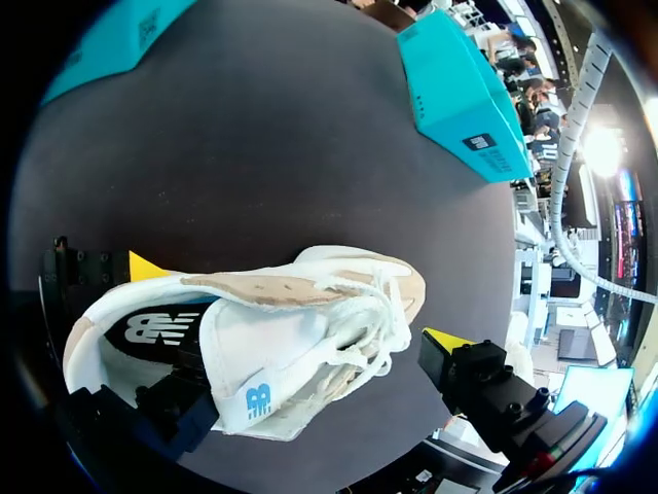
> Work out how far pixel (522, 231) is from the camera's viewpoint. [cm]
Somewhere near 194.0 cm.
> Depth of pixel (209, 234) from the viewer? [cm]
15.0 cm from the camera.
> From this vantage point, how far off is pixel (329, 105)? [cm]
20.9 cm.
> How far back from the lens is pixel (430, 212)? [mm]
307 mm, roughly.
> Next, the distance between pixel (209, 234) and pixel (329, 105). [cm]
I get 19.0 cm.
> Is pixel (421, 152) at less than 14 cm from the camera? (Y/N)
N
